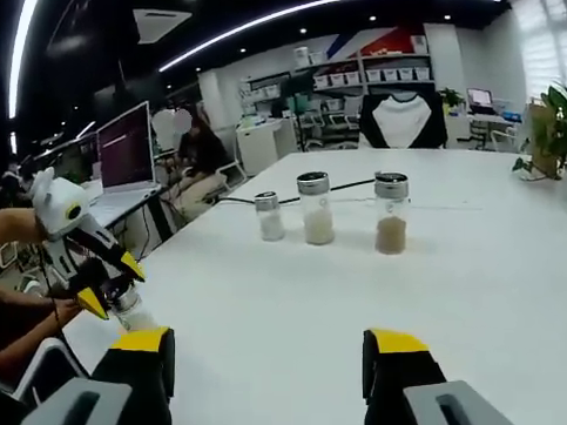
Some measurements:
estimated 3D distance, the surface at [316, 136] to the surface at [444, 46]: 326.1 centimetres.
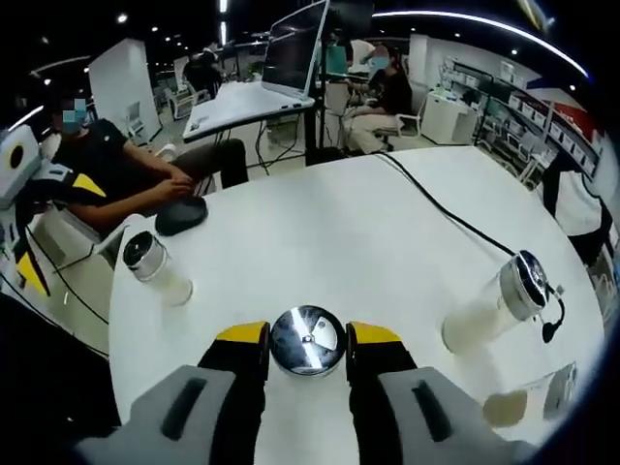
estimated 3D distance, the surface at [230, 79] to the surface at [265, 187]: 370.8 centimetres.
